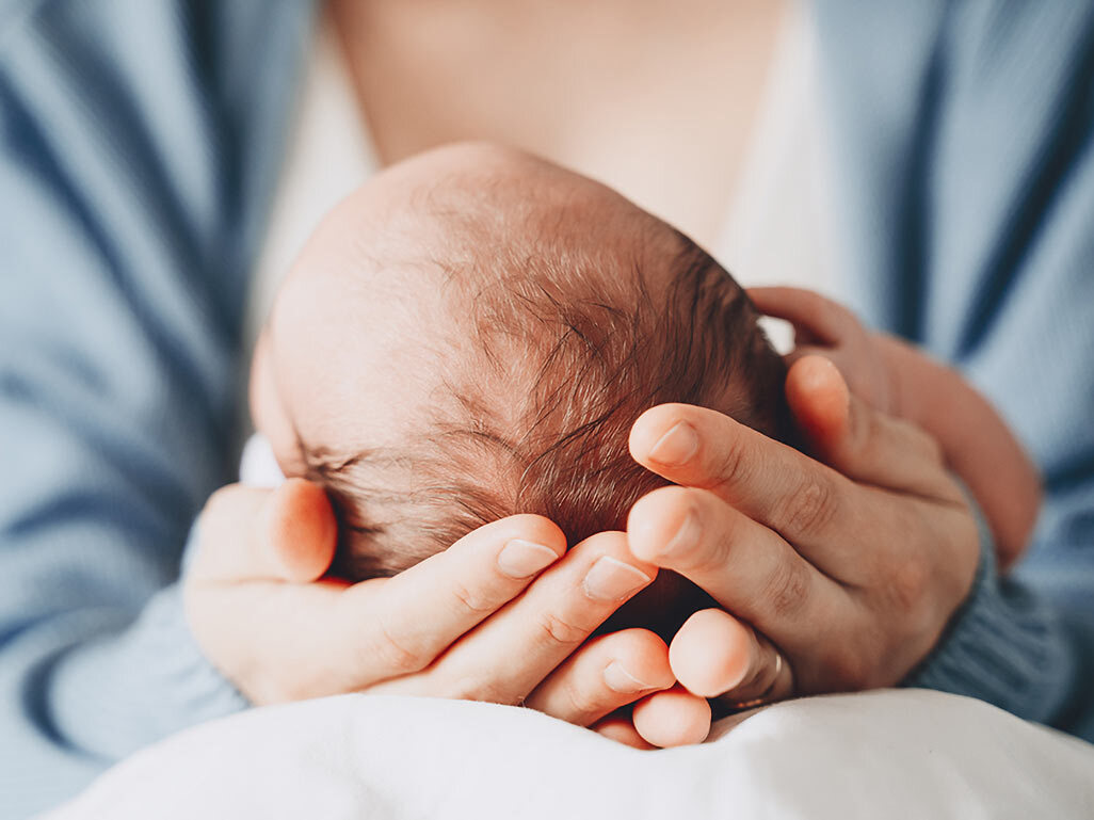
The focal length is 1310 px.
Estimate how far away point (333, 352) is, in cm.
32.9
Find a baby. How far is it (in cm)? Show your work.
Position in the image: (498, 358)
Endpoints: (252, 381), (952, 397)
Apparent size = √((952 − 252)² + (397 − 381)²) = 700 px
Real size ≈ 17.0 cm
Depth = focal length × real size / apparent size = 1310 × 17.0 / 700 = 31.8 cm
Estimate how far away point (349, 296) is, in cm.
33.3
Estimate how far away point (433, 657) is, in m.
0.318
